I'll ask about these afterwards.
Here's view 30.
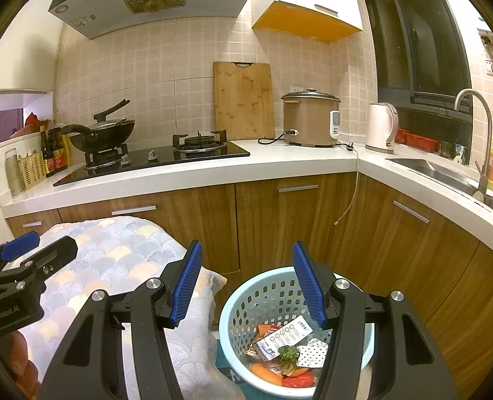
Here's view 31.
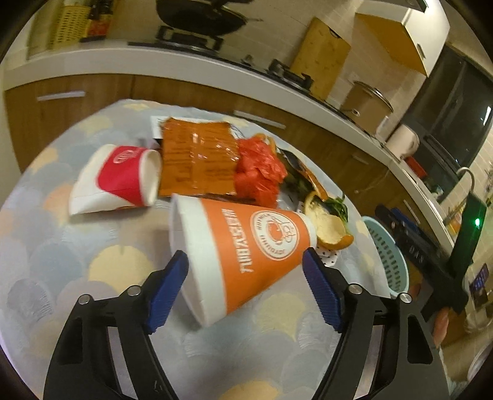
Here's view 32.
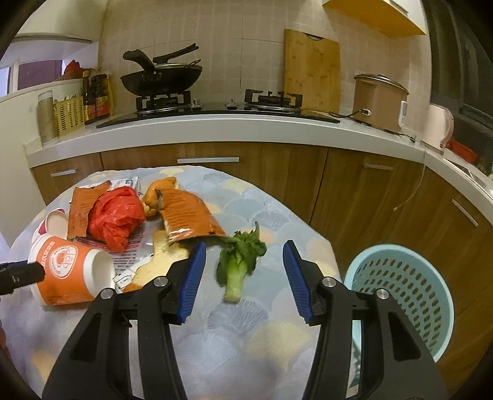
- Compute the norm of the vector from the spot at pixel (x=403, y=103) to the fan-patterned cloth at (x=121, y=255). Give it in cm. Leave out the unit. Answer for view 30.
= 148
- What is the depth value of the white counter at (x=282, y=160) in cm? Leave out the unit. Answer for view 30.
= 55
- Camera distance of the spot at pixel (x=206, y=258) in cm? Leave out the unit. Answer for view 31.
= 11
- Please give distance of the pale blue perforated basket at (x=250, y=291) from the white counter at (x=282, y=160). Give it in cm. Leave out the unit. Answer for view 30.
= 36
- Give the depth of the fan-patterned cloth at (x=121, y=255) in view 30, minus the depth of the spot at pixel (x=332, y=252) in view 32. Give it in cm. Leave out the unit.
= 10
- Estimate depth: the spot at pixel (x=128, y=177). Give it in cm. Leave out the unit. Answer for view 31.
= 13
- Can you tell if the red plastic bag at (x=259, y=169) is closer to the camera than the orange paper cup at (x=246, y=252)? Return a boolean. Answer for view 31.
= False
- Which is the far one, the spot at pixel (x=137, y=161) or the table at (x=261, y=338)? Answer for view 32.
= spot at pixel (x=137, y=161)
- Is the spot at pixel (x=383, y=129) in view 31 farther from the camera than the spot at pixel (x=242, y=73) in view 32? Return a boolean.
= True
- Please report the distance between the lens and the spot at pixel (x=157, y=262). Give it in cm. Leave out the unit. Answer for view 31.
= 14
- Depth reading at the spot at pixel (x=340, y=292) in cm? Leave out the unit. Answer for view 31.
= 7
